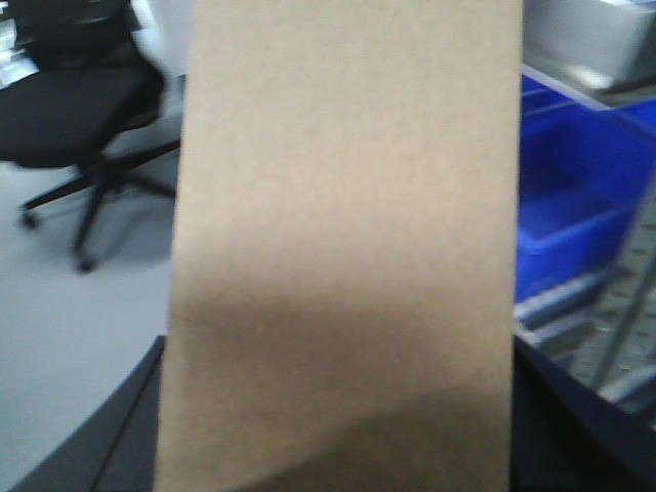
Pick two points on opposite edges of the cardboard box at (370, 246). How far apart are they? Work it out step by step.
Actual span ≈ 5.2 cm
Endpoints: (173, 241), (514, 251)
Apparent span = √((514 - 173)² + (251 - 241)²) = 341 px
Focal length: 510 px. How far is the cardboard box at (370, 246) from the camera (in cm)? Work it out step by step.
Distance = focal length × actual span / apparent span = 510 × 5.2 / 341 = 7.8 cm
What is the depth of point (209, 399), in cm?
7.6
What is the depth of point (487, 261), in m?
0.081
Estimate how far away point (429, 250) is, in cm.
8.0
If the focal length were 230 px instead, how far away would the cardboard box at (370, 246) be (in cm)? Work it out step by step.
Distance = focal length × actual span / apparent span = 230 × 5.2 / 341 = 3.5 cm
